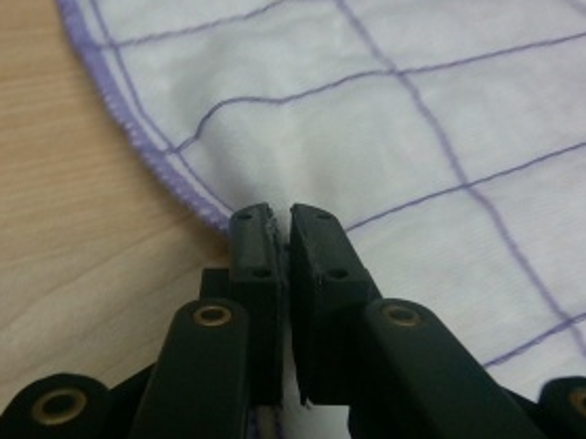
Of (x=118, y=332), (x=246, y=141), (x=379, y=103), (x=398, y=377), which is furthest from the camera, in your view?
(x=379, y=103)

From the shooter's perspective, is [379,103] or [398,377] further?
[379,103]

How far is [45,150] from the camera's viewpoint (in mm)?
120

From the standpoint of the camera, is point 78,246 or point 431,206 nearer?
point 78,246

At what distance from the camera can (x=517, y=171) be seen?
15.2cm

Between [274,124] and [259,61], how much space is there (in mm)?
26

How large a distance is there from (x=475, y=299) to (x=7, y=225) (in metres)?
0.123

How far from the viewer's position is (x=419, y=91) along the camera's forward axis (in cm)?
16.2

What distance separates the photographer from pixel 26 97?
12.7 centimetres

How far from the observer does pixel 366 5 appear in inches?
7.10

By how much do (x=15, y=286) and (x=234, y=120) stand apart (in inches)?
2.93

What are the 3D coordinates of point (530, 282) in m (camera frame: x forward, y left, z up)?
(0.132, -0.064, -0.017)

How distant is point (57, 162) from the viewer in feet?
0.391

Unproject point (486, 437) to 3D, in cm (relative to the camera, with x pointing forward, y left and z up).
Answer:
(5.0, -2.0, -2.3)

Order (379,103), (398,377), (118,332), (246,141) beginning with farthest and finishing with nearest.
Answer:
1. (379,103)
2. (246,141)
3. (118,332)
4. (398,377)

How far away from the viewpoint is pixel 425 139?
15.1cm

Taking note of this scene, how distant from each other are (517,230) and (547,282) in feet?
0.054

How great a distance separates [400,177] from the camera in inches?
5.57

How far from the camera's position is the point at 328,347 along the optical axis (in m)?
0.077

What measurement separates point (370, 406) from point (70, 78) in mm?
126

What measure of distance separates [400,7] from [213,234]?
0.412ft

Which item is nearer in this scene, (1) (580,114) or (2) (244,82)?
(2) (244,82)

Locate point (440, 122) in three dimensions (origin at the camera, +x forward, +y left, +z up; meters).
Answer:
(0.156, -0.047, 0.031)
